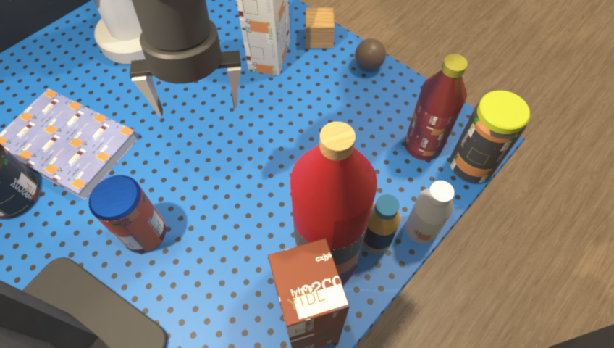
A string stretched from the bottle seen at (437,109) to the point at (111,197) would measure 45 cm.
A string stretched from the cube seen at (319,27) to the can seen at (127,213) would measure 48 cm.
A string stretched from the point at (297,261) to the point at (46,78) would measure 66 cm.
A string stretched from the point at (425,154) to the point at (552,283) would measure 83 cm.
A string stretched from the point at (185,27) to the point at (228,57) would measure 7 cm.
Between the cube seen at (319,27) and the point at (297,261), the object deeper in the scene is the cube seen at (319,27).
